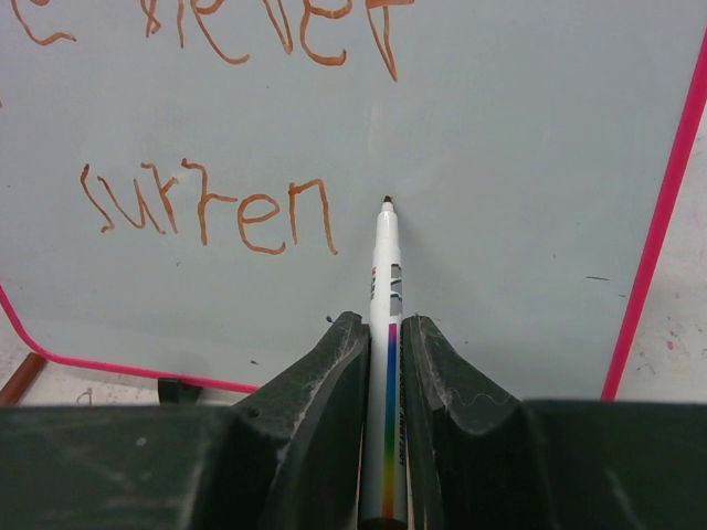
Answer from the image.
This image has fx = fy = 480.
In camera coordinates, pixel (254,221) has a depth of 22.7 centimetres.
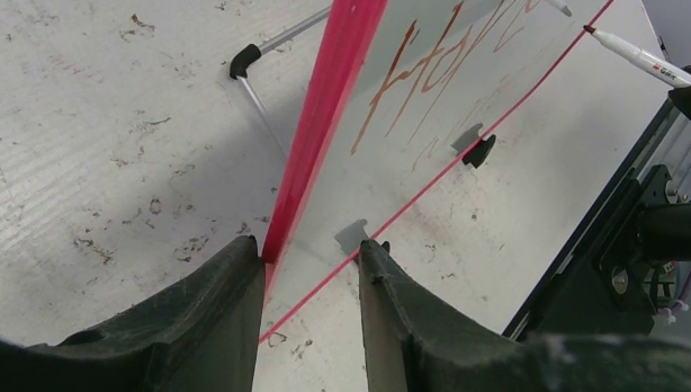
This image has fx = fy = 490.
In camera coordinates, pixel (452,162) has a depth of 40.9 centimetres.
